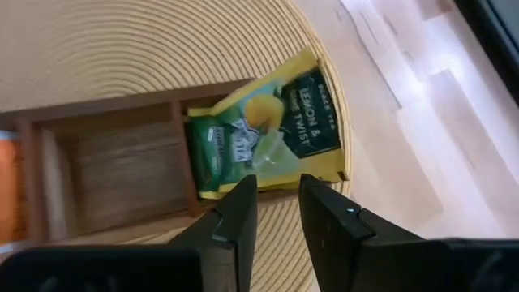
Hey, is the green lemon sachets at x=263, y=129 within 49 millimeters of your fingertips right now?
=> No
